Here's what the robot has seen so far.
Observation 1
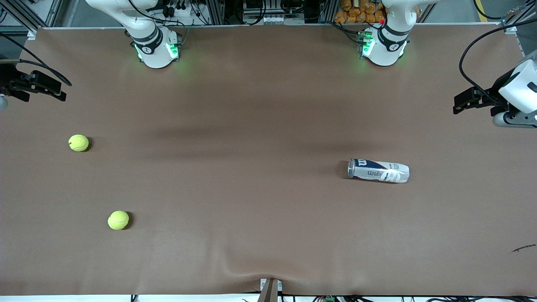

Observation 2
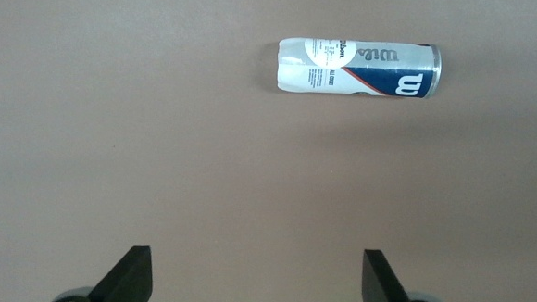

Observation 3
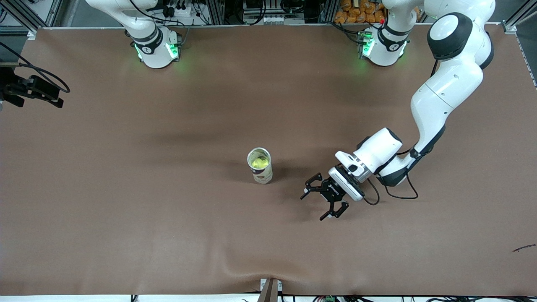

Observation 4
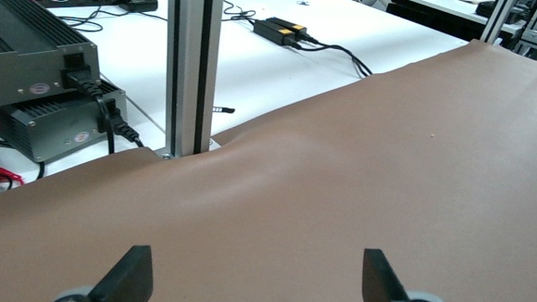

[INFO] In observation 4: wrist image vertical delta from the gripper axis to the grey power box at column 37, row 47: 13.4cm up
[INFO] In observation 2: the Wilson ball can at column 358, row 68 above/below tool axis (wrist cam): 12.2cm up
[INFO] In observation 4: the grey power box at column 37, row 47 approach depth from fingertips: 22.0cm
